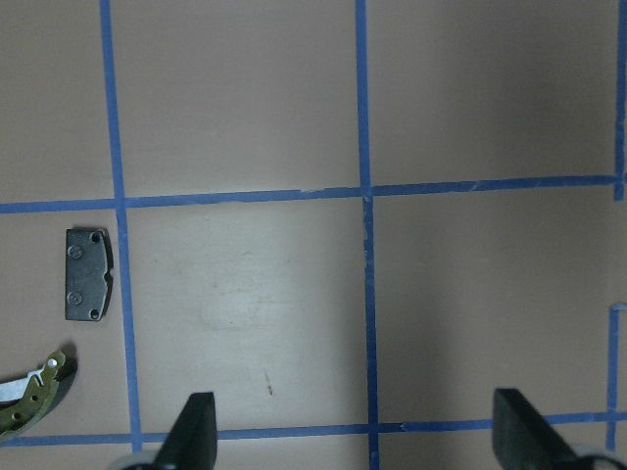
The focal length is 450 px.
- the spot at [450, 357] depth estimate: 45 cm.
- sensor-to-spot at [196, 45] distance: 43 cm.
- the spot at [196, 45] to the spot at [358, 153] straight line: 18 cm.
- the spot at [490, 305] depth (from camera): 45 cm.
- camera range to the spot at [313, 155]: 44 cm.
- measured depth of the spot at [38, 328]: 46 cm.
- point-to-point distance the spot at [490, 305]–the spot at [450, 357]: 7 cm.
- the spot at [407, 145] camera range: 44 cm.
